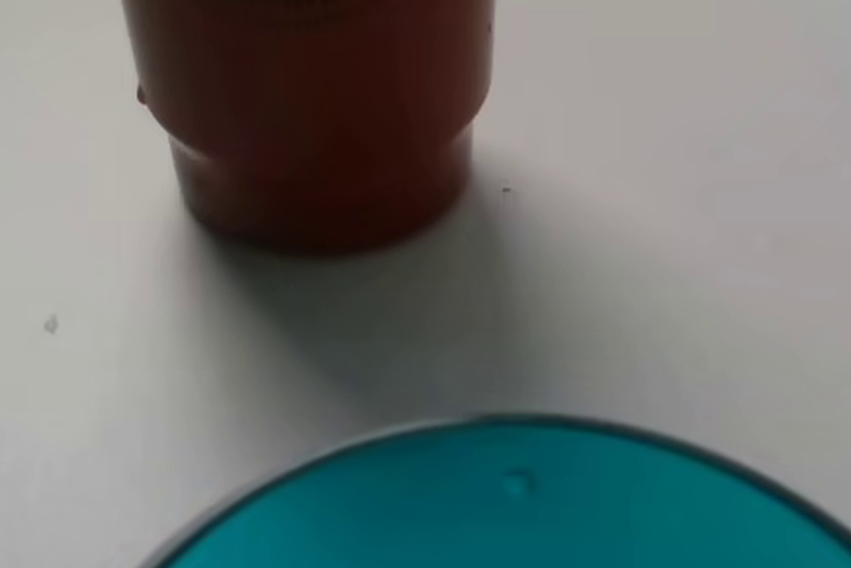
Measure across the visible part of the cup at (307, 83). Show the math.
Real span: about 7.2 cm
Edges: (139, 83), (488, 83)
Span in the image = 488 - 139 = 349 px
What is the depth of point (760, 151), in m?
0.290
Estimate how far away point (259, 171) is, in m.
0.245
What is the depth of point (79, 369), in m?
0.238
